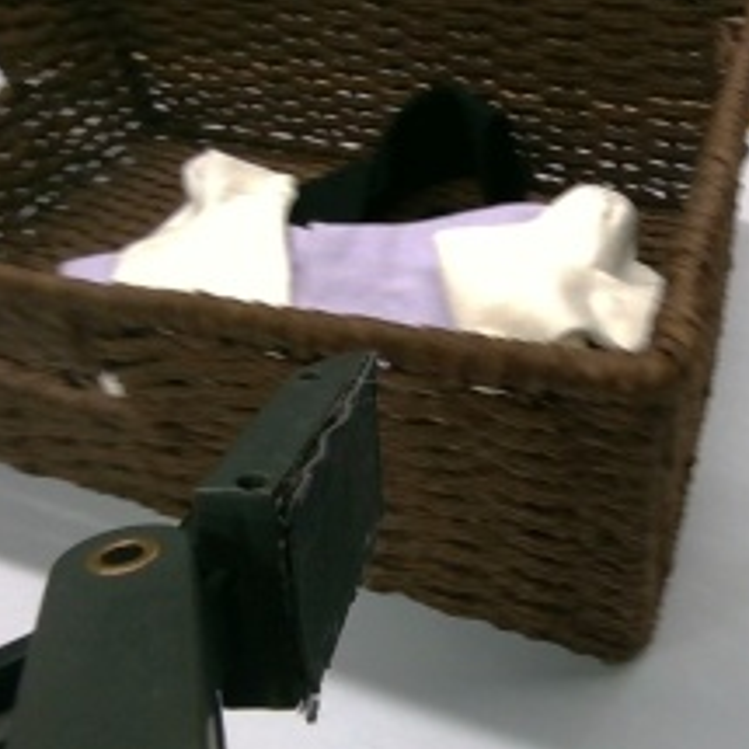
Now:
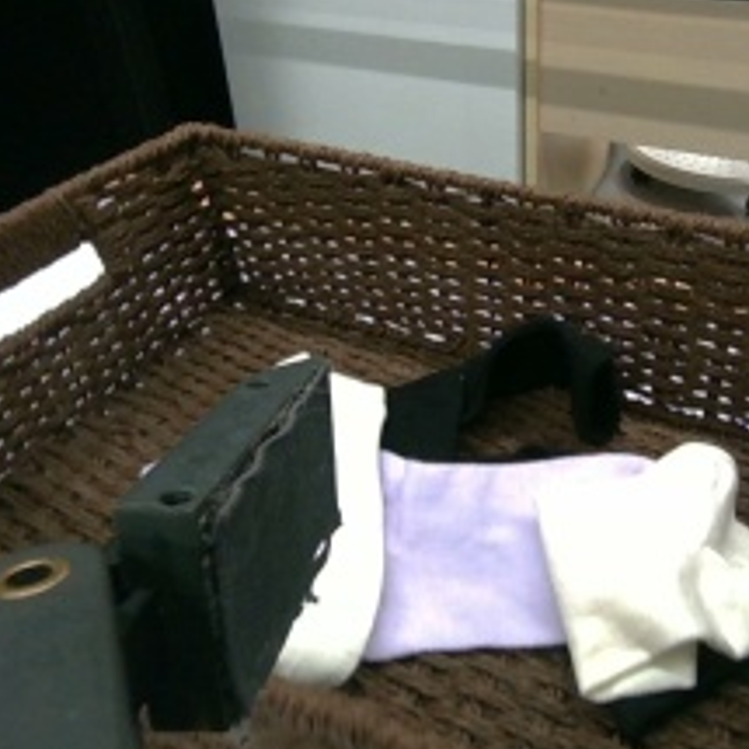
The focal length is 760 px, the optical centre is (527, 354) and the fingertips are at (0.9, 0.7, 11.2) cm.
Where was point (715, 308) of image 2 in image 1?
[608, 62]
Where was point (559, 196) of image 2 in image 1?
out of view
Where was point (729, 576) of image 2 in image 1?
[618, 293]
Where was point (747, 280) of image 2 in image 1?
[634, 25]
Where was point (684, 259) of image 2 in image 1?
[573, 11]
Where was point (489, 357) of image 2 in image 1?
[391, 131]
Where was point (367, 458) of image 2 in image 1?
[274, 231]
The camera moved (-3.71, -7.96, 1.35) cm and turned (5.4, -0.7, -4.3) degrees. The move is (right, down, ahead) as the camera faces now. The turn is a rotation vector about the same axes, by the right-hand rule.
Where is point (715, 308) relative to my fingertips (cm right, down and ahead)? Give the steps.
In image 1: (608, 62)
Lens distortion: small
With the camera's turn undone = (608, 62) rotated by (-5.4, 0.7, 4.3) degrees = (633, 148)
Shift in y = 148 − 308 = -160 px
Pixels from centre = 148 − 354 = -206 px
Depth = (focal length × move down − pixels from centre × move ahead) ÷ shift = (760 × (-7.96) − (-206) × 1.35) ÷ (-160) = (-6049.6 − (-278.1)) ÷ (-160) = -5771.5 ÷ (-160) = 36.1 cm
Right of the camera = (x − centre x) × depth ÷ focal length = (715 − 527) × 36.1 ÷ 760 = 8.9 cm
Down from the camera = (y − centre y) × depth ÷ focal length = (308 − 354) × 36.1 ÷ 760 = -2.2 cm
From the fingertips = (right, down, depth) − fingertips = (8.9, -2.2, 36.1) − (0.9, 0.7, 11.2) = (8.0, -2.9, 24.9) cm
Between the fingers? no
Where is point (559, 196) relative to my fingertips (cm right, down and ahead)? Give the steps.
In image 1: out of view, so can't triangulate
Depth by eye ≈ 36.2 cm
Right of the camera = (x − centre x) × depth ÷ focal length = (559 − 527) × 36.2 ÷ 760 = 1.5 cm
Down from the camera = (y − centre y) × depth ÷ focal length = (196 − 354) × 36.2 ÷ 760 = -7.5 cm
From the fingertips = (right, down, depth) − fingertips = (1.5, -7.5, 36.2) − (0.9, 0.7, 11.2) = (0.6, -8.2, 25.0) cm
Between the fingers? no
